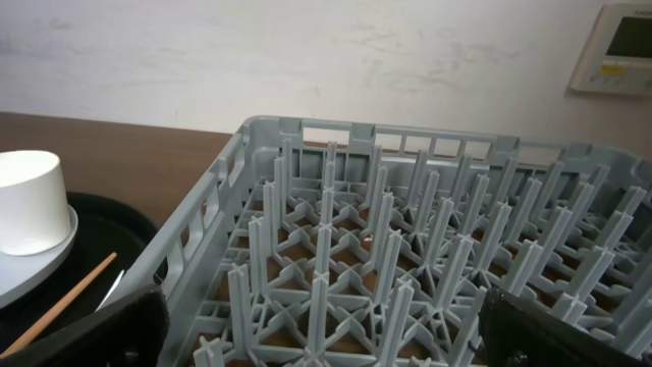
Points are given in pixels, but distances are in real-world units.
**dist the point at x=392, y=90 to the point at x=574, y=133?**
Measured in 3D, the distance from the point at x=392, y=90 to the point at x=574, y=133 is 33.3 cm.

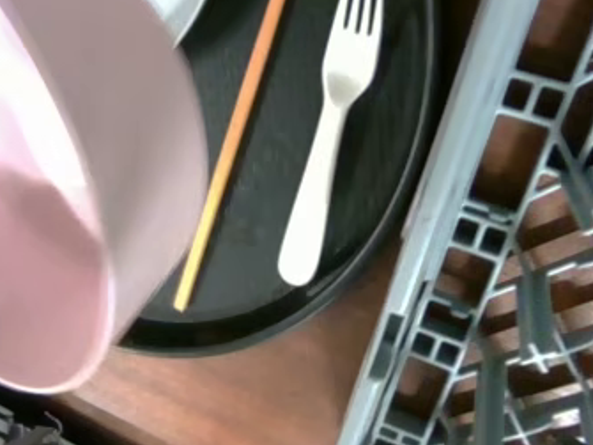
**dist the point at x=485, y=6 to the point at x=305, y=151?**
Measured in 3D, the distance from the point at x=485, y=6 to the point at x=305, y=151 is 14.7 cm.

